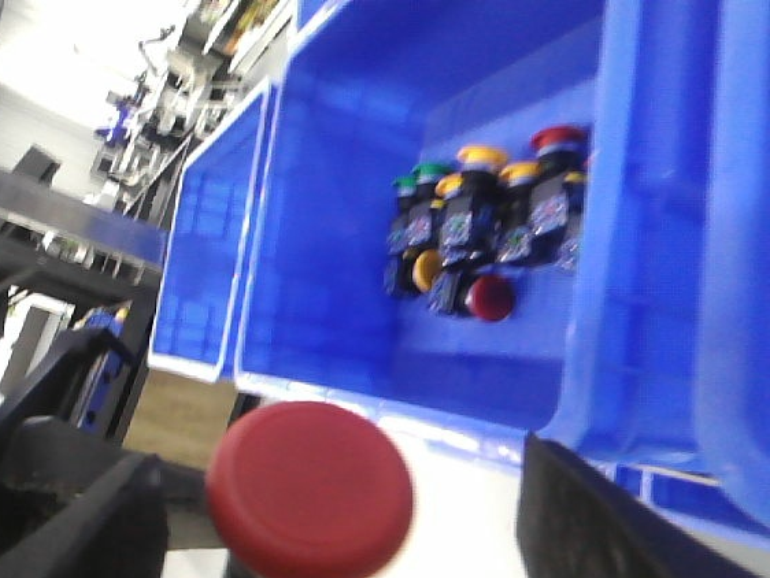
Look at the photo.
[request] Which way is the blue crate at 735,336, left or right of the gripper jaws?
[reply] Right.
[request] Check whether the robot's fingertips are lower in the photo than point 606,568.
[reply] No.
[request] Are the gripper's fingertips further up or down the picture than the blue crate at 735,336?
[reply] Down.
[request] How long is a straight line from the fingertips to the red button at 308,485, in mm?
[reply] Approximately 7 millimeters.
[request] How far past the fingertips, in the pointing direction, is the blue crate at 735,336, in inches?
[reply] Approximately 3.4 inches.
